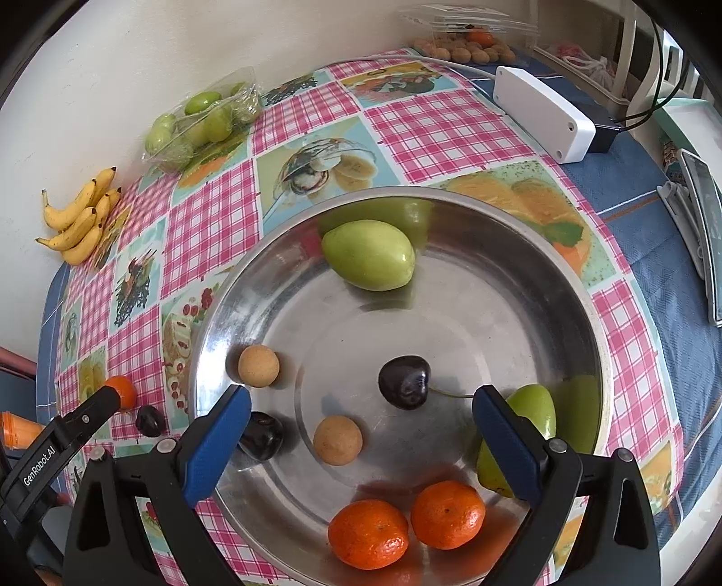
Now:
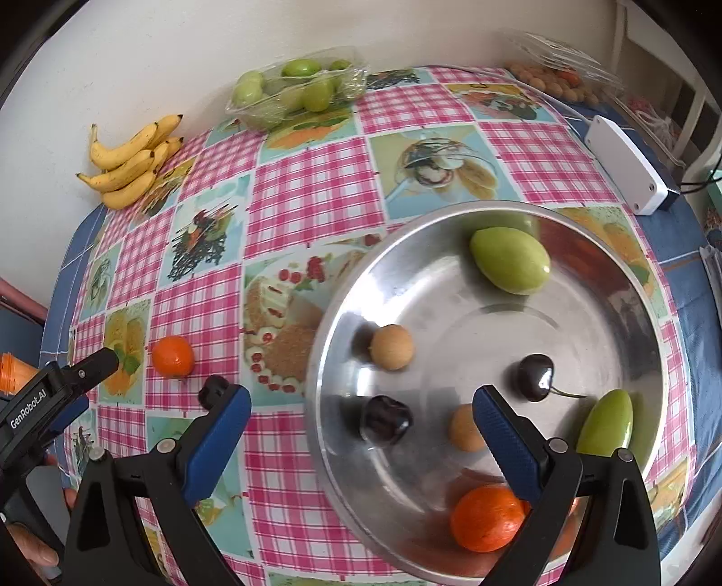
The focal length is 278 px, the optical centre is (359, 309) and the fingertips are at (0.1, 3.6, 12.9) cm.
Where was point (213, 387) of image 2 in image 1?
[148, 416]
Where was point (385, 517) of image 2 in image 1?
[278, 534]
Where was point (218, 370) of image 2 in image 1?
[152, 400]
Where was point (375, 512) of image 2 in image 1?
[268, 529]
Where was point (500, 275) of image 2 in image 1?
[353, 275]
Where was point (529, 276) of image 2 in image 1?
[380, 270]
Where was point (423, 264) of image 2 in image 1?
[285, 278]
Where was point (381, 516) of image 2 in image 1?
[274, 533]
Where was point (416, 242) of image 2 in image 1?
[270, 259]
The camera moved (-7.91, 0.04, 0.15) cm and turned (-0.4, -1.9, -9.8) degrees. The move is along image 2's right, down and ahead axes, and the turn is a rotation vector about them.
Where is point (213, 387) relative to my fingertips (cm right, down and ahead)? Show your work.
Match in image 1: (148, 416)
Lens distortion: too large to triangulate
Estimated depth ≈ 16.3 cm
Right of the camera ≈ -9.8 cm
Down from the camera ≈ 5.2 cm
Offset = (right, down, depth) - fingertips = (-9.8, 5.2, 16.3) - (0.1, 3.6, 12.9) = (-9.9, 1.6, 3.4) cm
Would closing now pinch that exact spot? no
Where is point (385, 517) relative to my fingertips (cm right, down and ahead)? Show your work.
Match in image 1: (278, 534)
Lens distortion: too large to triangulate
Estimated depth ≈ 11.9 cm
Right of the camera ≈ 1.4 cm
Down from the camera ≈ 11.3 cm
Offset = (right, down, depth) - fingertips = (1.4, 11.3, 11.9) - (0.1, 3.6, 12.9) = (1.3, 7.7, -1.0) cm
Would closing now pinch that exact spot? no
